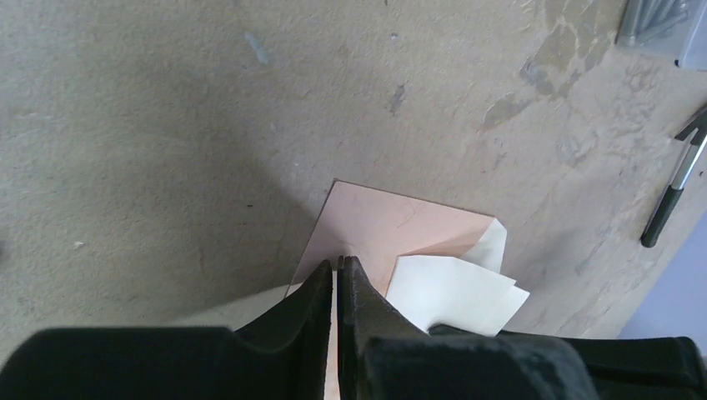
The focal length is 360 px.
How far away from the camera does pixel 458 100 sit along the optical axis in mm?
147

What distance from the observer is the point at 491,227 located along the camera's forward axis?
0.207m

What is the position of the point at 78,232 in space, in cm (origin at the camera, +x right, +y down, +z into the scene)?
(-7.5, 0.8, 9.4)

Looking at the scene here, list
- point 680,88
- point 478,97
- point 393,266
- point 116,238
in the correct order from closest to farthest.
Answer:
point 116,238
point 478,97
point 393,266
point 680,88

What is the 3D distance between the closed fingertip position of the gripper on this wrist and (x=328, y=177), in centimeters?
3.8

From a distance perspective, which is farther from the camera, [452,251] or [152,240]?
[452,251]

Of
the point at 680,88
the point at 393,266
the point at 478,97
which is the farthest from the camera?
the point at 680,88

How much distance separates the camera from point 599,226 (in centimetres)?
30.9

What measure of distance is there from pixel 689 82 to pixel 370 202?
28.9cm

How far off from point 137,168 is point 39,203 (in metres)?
0.023

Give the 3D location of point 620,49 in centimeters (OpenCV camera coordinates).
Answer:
(14.4, -8.5, 19.5)

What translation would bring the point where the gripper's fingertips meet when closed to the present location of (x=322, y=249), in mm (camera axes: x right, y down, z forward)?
(-7, -6, -4)

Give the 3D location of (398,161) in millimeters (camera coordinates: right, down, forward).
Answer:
(16, -17, 144)

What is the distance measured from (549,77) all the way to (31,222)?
0.204 metres

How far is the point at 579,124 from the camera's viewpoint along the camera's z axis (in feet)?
0.685

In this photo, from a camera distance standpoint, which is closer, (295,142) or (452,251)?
(295,142)

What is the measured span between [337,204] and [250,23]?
68 millimetres

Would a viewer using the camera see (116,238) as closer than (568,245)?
Yes

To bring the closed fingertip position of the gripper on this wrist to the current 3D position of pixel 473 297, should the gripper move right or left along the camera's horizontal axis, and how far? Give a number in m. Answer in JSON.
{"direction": "right", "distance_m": 0.070}

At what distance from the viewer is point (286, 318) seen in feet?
0.271

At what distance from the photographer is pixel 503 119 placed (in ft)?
0.551

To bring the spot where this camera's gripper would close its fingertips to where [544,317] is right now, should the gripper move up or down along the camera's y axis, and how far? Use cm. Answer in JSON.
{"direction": "down", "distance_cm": 8.8}

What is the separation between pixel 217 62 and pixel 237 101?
0.011m

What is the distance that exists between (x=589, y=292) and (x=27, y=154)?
1.545 ft

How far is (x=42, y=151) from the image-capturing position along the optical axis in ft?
0.270

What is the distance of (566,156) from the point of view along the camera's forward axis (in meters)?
0.218

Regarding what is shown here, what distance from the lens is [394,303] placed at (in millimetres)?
188
